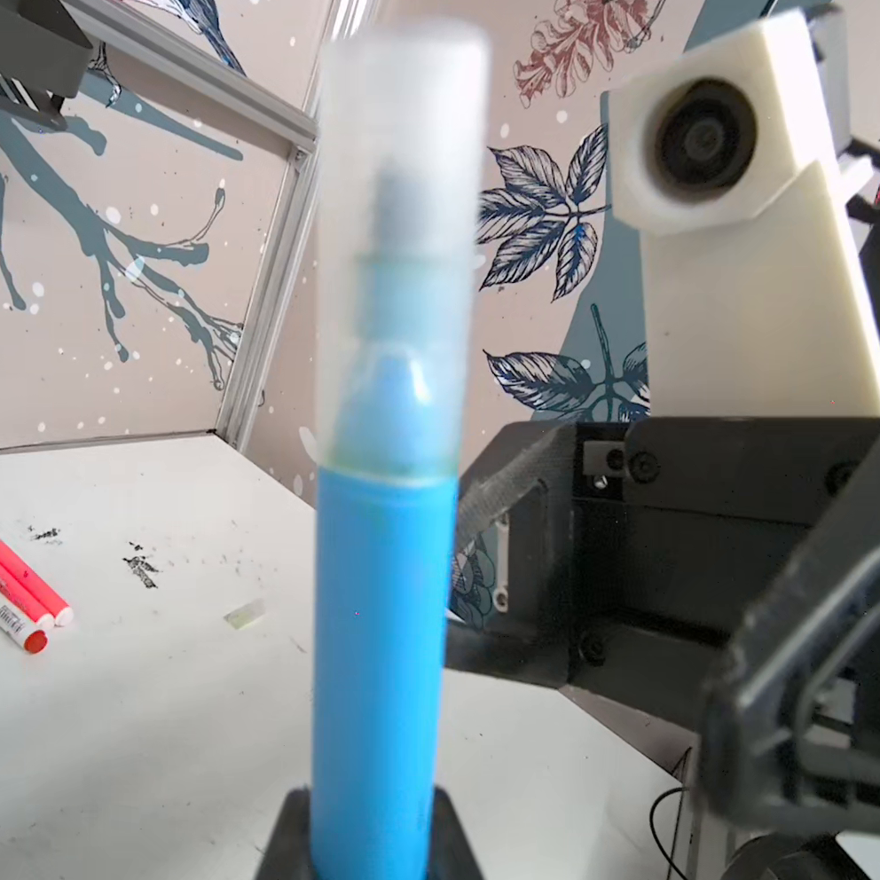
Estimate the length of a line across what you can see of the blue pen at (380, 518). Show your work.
Physical size: about 1.4 cm
Edge pixels: (318, 515), (453, 523)
Apparent size = sqrt((453 - 318)^2 + (523 - 515)^2) = 135 px
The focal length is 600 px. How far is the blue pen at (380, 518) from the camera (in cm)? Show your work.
Distance from the camera = focal length * physical size / apparent size = 600 * 1.4 / 135 = 6.2 cm
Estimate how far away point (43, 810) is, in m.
0.343
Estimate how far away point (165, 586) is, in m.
0.554
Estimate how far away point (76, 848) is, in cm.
33.2
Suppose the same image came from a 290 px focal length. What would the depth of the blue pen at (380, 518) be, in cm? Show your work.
Distance from the camera = focal length * physical size / apparent size = 290 * 1.4 / 135 = 3.0 cm
